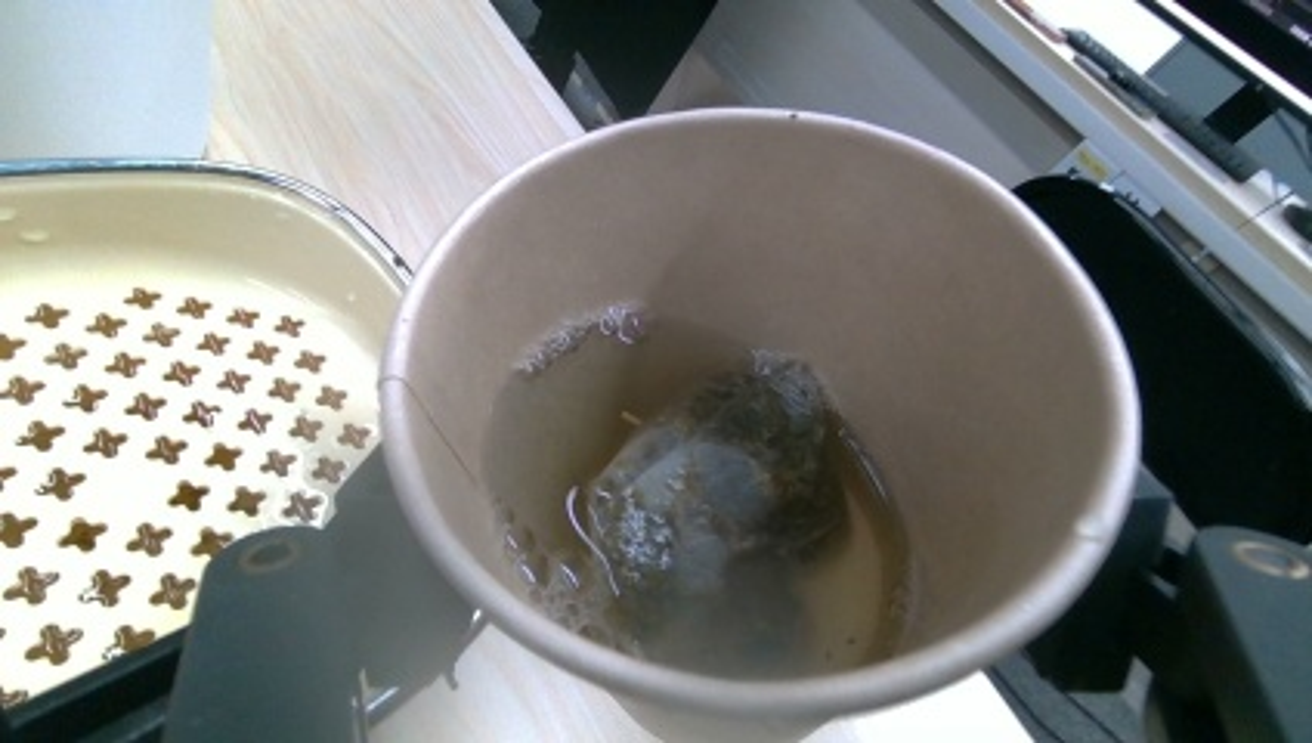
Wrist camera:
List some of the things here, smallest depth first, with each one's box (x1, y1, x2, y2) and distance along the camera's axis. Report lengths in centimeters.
1. cream perforated tray: [0, 164, 405, 706], 16.6 cm
2. white container: [0, 0, 214, 158], 20.7 cm
3. black chair: [1015, 176, 1312, 545], 64.9 cm

